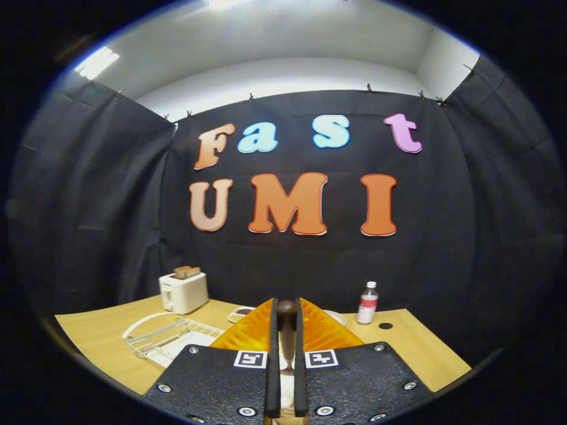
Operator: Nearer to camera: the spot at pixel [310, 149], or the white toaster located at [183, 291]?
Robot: The white toaster located at [183, 291]
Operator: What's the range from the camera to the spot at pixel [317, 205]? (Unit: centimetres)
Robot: 77.9 centimetres
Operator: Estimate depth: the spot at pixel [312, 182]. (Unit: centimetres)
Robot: 80.4 centimetres
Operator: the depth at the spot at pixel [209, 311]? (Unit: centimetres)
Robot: 60.8 centimetres
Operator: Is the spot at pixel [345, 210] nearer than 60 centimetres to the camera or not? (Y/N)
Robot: N
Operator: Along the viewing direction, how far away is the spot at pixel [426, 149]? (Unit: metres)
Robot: 0.702 metres
